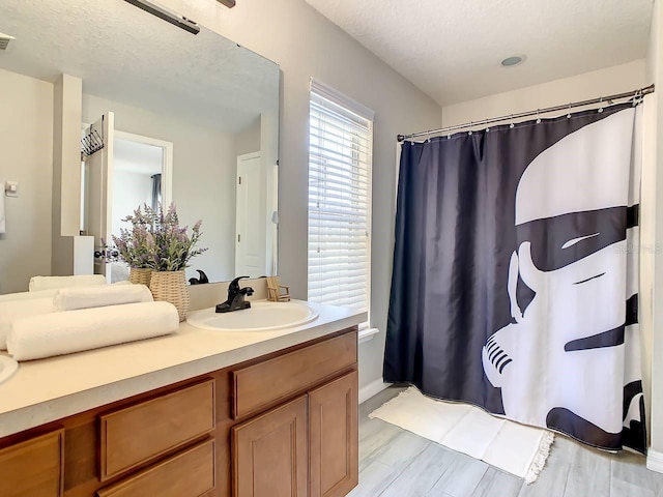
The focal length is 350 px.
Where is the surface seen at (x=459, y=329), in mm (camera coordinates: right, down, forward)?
(891, 566, 2422)

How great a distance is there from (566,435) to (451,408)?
0.65m

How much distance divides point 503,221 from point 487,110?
137 cm

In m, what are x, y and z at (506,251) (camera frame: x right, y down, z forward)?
(1.12, 0.02, 2.24)

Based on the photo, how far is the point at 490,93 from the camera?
301 centimetres

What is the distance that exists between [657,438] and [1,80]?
3.07m

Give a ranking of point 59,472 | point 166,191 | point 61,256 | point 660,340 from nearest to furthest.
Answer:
1. point 59,472
2. point 61,256
3. point 166,191
4. point 660,340

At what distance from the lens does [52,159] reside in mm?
1104

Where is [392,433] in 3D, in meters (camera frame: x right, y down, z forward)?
(0.36, 1.10, 2.07)

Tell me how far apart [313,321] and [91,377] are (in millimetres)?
684

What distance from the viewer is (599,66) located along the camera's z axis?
2.53 m

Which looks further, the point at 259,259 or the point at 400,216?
the point at 400,216

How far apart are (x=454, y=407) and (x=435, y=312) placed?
0.65m

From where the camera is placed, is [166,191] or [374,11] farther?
[374,11]

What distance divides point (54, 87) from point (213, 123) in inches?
22.9

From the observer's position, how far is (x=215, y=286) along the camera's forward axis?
5.07 feet

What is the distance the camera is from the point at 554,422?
207cm

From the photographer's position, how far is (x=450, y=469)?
176 centimetres

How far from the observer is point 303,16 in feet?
6.22

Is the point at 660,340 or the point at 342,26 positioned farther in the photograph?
the point at 342,26

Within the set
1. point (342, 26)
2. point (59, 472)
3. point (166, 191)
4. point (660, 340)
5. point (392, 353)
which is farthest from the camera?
point (392, 353)

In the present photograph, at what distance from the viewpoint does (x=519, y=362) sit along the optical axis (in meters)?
2.18

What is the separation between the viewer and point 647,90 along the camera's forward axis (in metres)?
1.79
